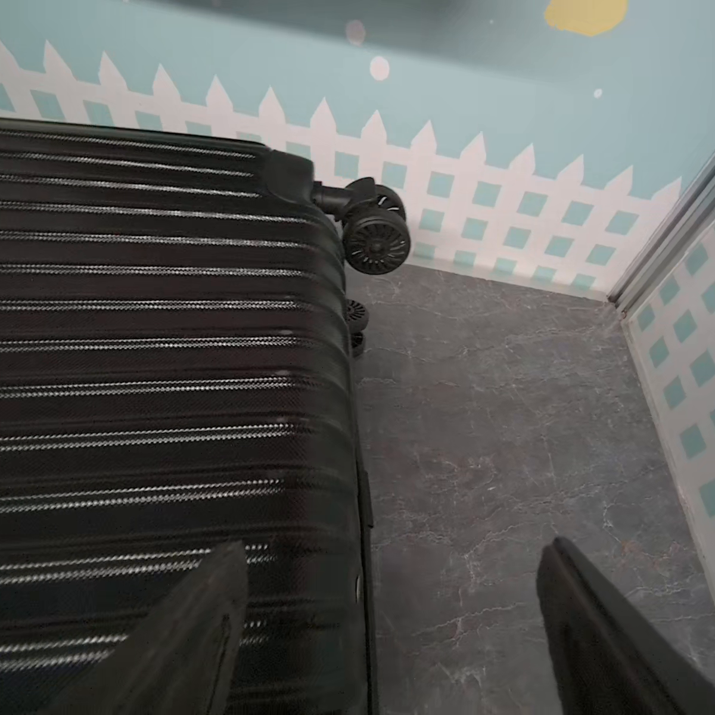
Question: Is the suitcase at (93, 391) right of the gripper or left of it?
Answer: left

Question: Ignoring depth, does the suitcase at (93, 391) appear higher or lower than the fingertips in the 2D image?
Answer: higher

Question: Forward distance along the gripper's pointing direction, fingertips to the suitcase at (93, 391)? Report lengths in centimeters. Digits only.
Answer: 7.2

